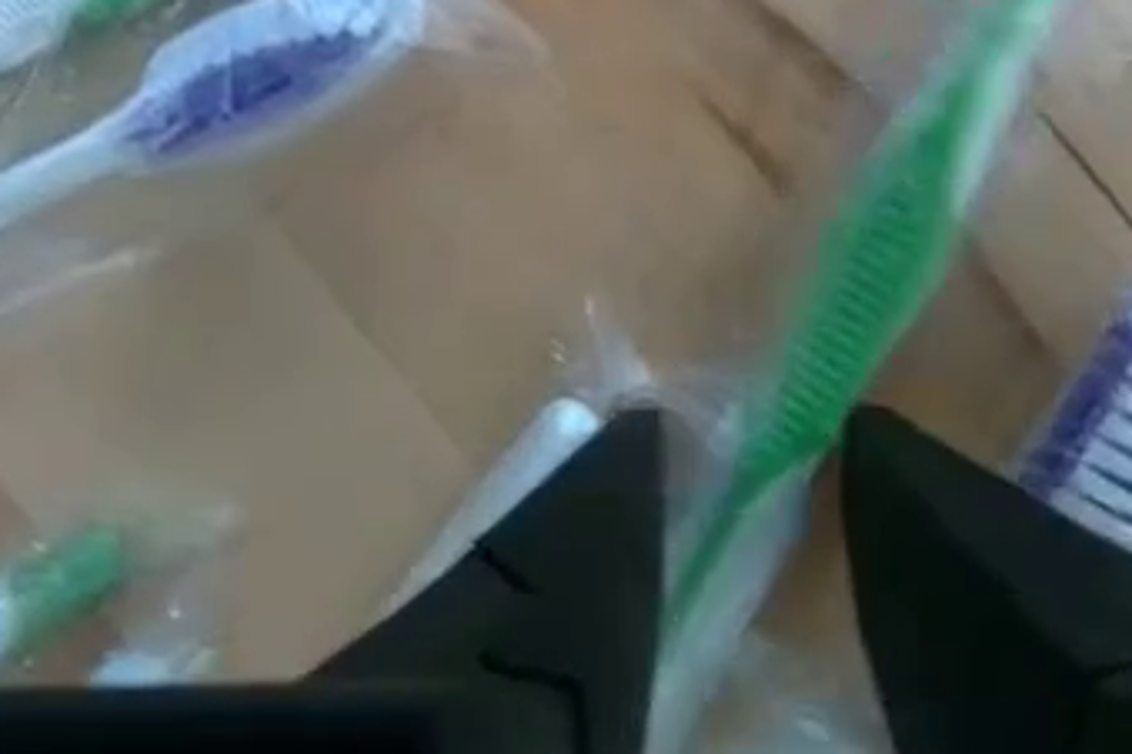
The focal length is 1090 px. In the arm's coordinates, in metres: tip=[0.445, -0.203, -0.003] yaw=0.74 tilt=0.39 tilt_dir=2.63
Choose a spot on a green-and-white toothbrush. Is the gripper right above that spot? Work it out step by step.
Green-and-white toothbrush: at (896, 235)
Where the gripper would land: (778, 468)
Gap right in the picture ≈ 0.012 m
Gap up in the picture ≈ 0.023 m
Picture right, in the arm's axes = (cos(yaw), sin(yaw)) = (cos(0.74), sin(0.74)) = (0.738, 0.674)
Picture up, in the arm's axes = (-sin(yaw), cos(yaw)) = (-0.674, 0.738)
Move = gap right · picture right + gap up · picture up = 0.012 · (0.738, 0.674) + 0.023 · (-0.674, 0.738) = (-0.007, 0.025) m
New position = tip + move = (0.445, -0.203) + (-0.007, 0.025) = (0.438, -0.178) m
Distance to move = √((-0.007)² + 0.025²) = 0.026 m
Lined up (within 0.02 m)? 0.026 ≥ 0.02, so no
